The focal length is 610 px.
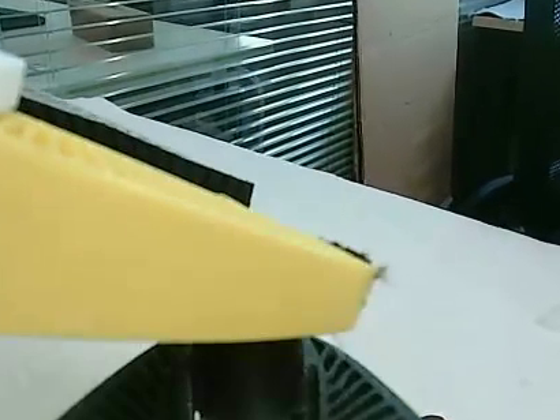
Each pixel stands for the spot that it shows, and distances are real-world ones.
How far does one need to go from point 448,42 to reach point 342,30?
0.41 m

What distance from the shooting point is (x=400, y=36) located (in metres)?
1.51

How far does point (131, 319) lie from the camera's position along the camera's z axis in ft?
0.26

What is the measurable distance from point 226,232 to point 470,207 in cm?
76.3

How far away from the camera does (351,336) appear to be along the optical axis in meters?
0.36

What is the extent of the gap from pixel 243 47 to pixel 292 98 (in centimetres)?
17.9

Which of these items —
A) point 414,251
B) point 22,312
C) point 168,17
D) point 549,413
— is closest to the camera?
point 22,312

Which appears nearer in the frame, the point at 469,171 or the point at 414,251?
the point at 414,251

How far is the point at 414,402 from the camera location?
1.022ft

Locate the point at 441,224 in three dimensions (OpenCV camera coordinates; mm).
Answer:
(131, 12, 500)

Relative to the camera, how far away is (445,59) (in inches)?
66.63

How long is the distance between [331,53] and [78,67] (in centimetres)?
59.9

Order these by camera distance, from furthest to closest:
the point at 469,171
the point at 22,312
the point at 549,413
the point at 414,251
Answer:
the point at 469,171 → the point at 414,251 → the point at 549,413 → the point at 22,312

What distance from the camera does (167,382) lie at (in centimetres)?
11.0

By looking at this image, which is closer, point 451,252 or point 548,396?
point 548,396

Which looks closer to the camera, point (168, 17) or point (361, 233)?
point (361, 233)

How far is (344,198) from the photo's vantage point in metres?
0.54

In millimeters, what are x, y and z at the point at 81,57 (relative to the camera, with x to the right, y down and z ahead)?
(-325, -248, 1021)

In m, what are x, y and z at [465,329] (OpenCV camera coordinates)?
(0.112, 0.073, 0.372)

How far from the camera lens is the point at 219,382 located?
116 mm

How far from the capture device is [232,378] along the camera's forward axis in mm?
115

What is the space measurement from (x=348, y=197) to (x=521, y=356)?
0.740 feet

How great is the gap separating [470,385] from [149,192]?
0.960ft
